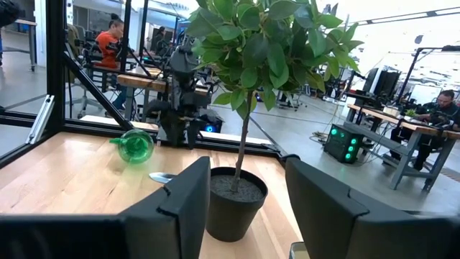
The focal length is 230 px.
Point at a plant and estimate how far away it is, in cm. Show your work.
Position in the image: (248, 86)
Opposite edges: (223, 83), (354, 33)
Span in the image = √((354 - 223)² + (83 - 33)²) = 140 px
Actual span ≈ 17.5 cm
Depth = focal length · actual span / span in the image = 230 · 17.5 / 140 = 28.8 cm
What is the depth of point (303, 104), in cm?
605.7
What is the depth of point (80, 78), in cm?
65.4
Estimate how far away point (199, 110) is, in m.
0.603
